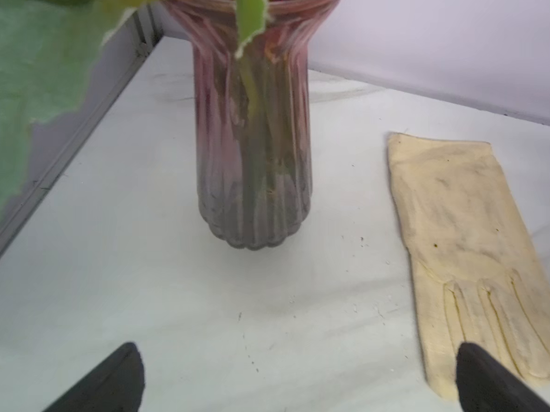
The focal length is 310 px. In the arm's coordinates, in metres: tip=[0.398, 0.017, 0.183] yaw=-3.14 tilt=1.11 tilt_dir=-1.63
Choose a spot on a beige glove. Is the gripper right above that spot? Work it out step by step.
Beige glove: at (486, 298)
Spot straight below the gripper: (276, 402)
Gap right in the picture ≈ 0.182 m
Gap up in the picture ≈ 0.073 m
Picture right, in the arm's axes = (cos(yaw), sin(yaw)) = (cos(-3.14), sin(-3.14)) = (-1.000, -0.002)
Picture up, in the arm's axes = (-sin(yaw), cos(yaw)) = (0.002, -1.000)
Move = gap right × picture right + gap up × picture up = 0.182 × (-1.000, -0.002) + 0.073 × (0.002, -1.000) = (-0.182, -0.073) m
Target = tip + move = (0.398, 0.017) + (-0.182, -0.073) = (0.216, -0.056) m
Distance to move = √((-0.182)² + (-0.073)²) = 0.196 m
Lined up (within 0.02 m)? 0.196 ≥ 0.02, so no
